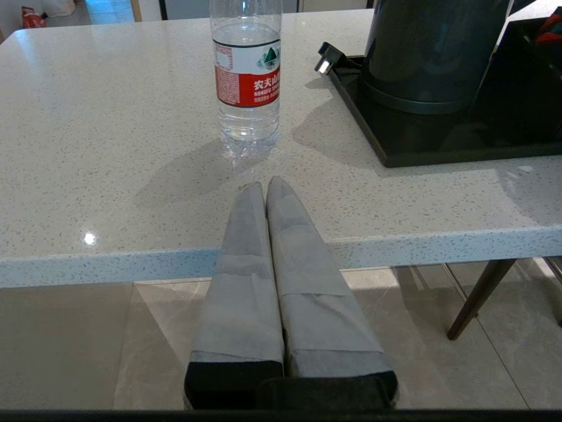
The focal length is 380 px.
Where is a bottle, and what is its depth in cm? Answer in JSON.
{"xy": [245, 19], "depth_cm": 31.7}
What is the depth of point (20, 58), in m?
0.64
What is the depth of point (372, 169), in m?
0.39
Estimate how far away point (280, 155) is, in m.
0.41
